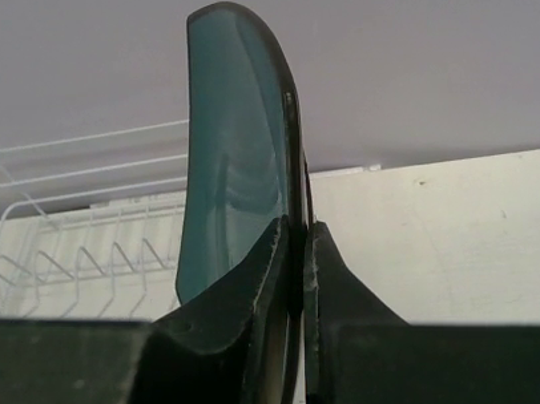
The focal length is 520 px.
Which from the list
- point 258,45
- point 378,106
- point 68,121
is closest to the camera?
point 258,45

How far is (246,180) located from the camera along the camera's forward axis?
18.7 centimetres

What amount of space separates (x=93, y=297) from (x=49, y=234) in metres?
0.103

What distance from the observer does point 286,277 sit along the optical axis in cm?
10.5

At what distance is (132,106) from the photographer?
1.543 ft

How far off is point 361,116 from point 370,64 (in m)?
0.060

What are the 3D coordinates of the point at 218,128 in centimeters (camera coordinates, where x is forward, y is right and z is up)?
(19.6, -1.9, 2.8)

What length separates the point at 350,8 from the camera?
0.376 meters

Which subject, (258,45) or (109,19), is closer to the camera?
(258,45)

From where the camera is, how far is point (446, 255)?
0.447 meters

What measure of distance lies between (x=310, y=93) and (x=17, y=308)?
0.354 m

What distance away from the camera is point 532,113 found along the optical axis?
0.451m

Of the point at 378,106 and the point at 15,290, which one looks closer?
the point at 378,106

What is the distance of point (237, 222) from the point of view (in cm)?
19.4

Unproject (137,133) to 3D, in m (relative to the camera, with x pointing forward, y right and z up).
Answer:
(0.498, -0.123, 0.064)

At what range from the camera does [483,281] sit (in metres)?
0.425

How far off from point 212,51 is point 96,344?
0.550ft

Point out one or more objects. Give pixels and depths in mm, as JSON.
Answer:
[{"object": "teal plate", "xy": [228, 156], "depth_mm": 194}]
